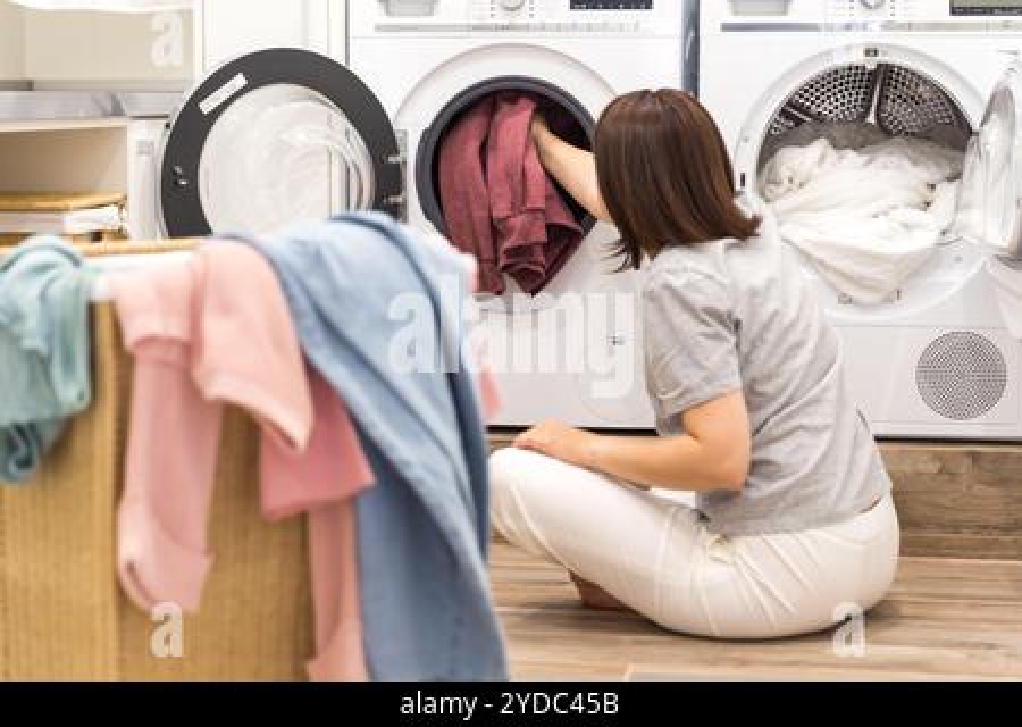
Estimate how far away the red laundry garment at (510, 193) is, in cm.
335.5
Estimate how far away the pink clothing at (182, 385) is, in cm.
152.9
